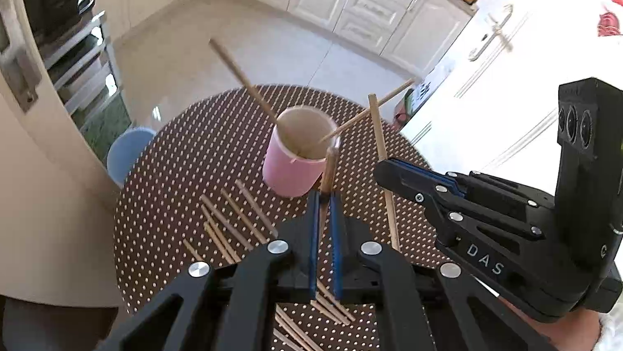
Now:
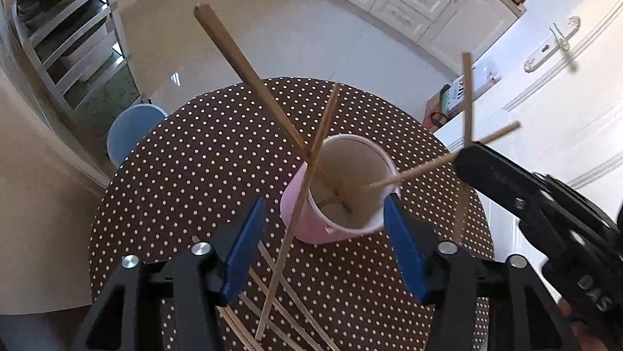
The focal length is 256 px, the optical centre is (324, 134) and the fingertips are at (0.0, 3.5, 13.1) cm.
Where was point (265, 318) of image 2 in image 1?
[247, 244]
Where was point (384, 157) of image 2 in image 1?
[325, 121]
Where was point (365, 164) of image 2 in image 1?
[316, 129]
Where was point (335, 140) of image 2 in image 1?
[292, 112]
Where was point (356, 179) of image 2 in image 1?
[312, 142]
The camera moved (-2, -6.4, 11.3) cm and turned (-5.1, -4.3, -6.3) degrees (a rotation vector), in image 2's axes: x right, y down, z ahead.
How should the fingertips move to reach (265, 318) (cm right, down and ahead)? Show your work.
Same point in image 1: (247, 244)
Lens distortion: too large to triangulate
Depth by eye ~ 19.2 cm
Right of the camera ~ -5.7 cm
Down from the camera ~ 17.4 cm
Offset = (right, down, depth) - fingertips = (-5.7, 17.4, 19.2) - (0.0, 3.5, 13.1) = (-5.7, 13.9, 6.1) cm
Between the fingers? no
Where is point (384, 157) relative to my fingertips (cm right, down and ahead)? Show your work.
Same point in image 1: (325, 121)
Lens distortion: small
Without the rotation = (325, 121) rotated by (5.1, 4.3, 6.3) degrees = (347, 99)
Parallax in y = 99 - 157 = -58 px
Pixels from centre = 99 - 134 = -35 px
Depth = (focal length * move down - pixels from centre * move ahead) / parallax = (256 * (-6.4) - (-35) * 11.3) / (-58) = (-1638.4 - (-395.5)) / (-58) = -1242.9 / (-58) = 21.4 cm
Right of the camera = (x - centre x) * depth / focal length = (384 - 324) * 21.4 / 256 = 5.0 cm
Down from the camera = (y - centre y) * depth / focal length = (157 - 134) * 21.4 / 256 = 1.9 cm
Offset = (right, down, depth) - fingertips = (5.0, 1.9, 21.4) - (0.0, 3.5, 13.1) = (5.0, -1.6, 8.3) cm
Between the fingers? no
